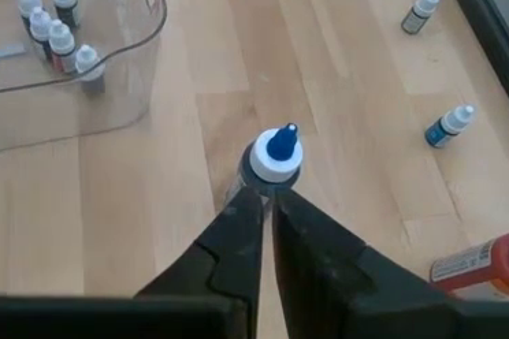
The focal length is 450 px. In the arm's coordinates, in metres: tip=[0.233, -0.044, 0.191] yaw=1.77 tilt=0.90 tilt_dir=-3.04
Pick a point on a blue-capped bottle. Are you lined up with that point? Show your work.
Blue-capped bottle: at (270, 167)
Where the gripper would land, going straight down: (205, 328)
Gap right in the picture ≈ 0.026 m
Gap up in the picture ≈ 0.069 m
Picture right, in the arm's axes = (cos(yaw), sin(yaw)) = (cos(1.77), sin(1.77)) = (-0.198, 0.980)
Picture up, in the arm's axes = (-sin(yaw), cos(yaw)) = (-0.980, -0.198)
Move = gap right * picture right + gap up * picture up = 0.026 * (-0.198, 0.980) + 0.069 * (-0.980, -0.198) = (-0.073, 0.012) m
New position = tip + move = (0.233, -0.044) + (-0.073, 0.012) = (0.160, -0.032) m
Distance to move = sqrt((-0.073)^2 + 0.012^2) = 0.074 m
Lined up (within 0.02 m)? 0.074 >= 0.02, so no
